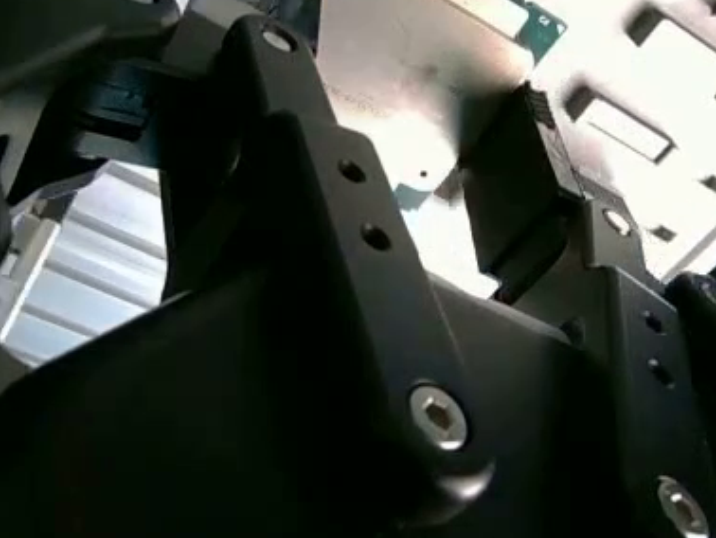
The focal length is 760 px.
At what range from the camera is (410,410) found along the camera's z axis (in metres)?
0.068

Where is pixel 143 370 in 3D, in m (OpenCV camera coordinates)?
(-0.019, 0.009, 0.068)

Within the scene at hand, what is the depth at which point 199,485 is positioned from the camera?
0.063m

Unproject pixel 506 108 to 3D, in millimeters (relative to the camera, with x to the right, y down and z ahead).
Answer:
(31, -33, 153)

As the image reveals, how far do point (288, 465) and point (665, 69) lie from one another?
34.2cm

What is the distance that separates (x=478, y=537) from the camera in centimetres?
7.1

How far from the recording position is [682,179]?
0.408 metres

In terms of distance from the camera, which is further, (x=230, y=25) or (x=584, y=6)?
(x=584, y=6)

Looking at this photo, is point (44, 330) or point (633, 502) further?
point (44, 330)

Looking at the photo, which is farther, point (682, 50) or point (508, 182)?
point (682, 50)

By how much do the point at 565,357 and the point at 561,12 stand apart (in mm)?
284

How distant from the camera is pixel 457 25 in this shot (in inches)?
5.55

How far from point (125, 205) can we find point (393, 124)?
28.7cm

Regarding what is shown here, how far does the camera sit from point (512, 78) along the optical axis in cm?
14.9

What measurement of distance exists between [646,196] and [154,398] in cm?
38.8

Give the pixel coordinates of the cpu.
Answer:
(415,50)

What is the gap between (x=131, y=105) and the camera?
4.10 inches

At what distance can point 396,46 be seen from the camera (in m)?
0.143
